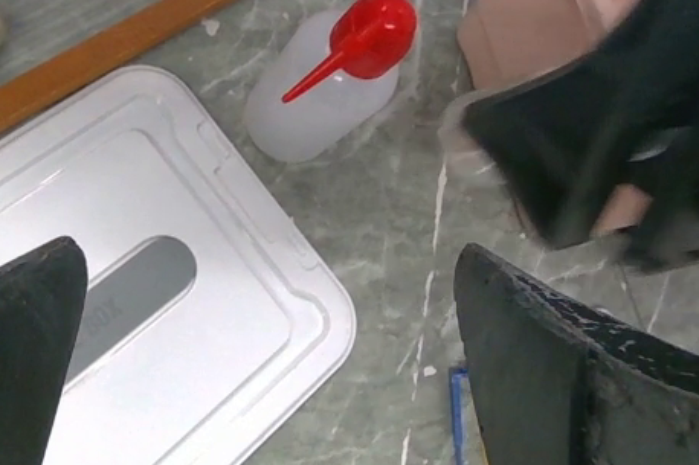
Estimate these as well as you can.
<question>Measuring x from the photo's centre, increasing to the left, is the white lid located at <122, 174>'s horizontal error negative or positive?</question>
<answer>positive</answer>
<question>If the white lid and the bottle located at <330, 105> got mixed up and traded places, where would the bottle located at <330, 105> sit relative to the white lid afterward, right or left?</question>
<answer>left</answer>
